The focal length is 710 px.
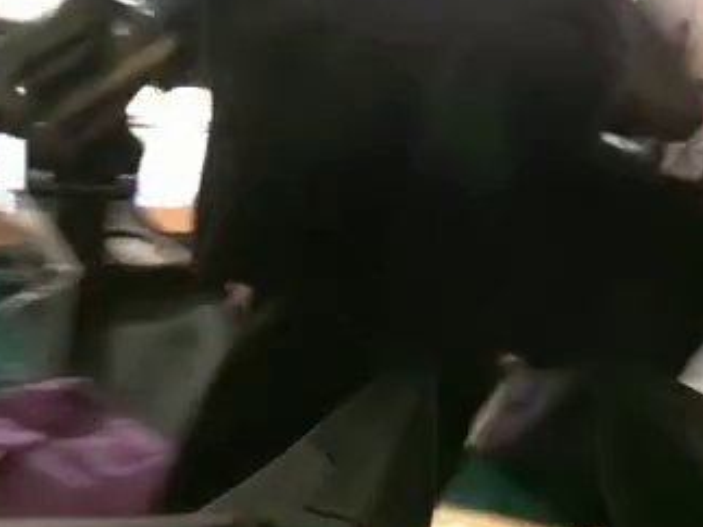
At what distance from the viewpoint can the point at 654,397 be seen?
0.080 metres

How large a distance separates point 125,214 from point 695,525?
64.7 centimetres

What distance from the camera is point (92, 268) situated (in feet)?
2.105

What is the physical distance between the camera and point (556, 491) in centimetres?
44.6

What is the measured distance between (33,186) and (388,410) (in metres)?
0.587

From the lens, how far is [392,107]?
13.5 cm

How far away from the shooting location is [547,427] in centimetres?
44.6

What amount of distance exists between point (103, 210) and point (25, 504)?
31.2 cm

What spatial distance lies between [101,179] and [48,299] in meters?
0.196

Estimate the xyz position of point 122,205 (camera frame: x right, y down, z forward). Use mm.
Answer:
(-196, -51, 651)

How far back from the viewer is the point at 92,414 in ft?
1.437

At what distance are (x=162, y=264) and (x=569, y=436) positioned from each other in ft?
1.308

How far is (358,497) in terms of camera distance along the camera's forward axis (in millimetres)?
62

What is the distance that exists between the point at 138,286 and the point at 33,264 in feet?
0.286

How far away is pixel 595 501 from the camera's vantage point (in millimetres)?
431

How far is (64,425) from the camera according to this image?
0.423 m

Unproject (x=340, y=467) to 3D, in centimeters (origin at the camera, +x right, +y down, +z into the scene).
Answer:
(-0.1, 1.9, 6.8)

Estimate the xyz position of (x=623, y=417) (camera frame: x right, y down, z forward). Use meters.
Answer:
(0.034, 0.019, 0.083)
